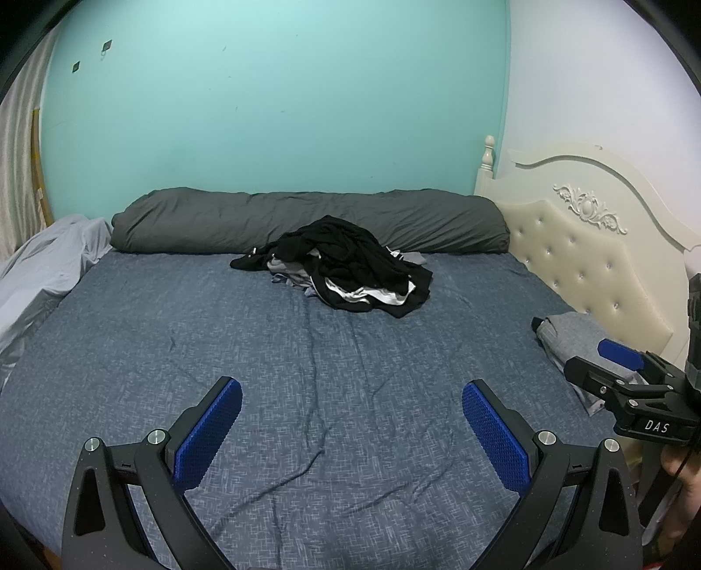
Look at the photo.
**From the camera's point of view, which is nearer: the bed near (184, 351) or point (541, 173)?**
The bed near (184, 351)

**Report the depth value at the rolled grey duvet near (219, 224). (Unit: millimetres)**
Approx. 925 millimetres

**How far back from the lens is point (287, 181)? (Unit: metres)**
Approx. 1.213 metres

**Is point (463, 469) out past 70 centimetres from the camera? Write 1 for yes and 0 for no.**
0

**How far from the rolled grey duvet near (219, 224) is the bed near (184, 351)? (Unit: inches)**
Approx. 22.3 inches

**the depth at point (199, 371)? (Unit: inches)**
Approx. 20.3 inches

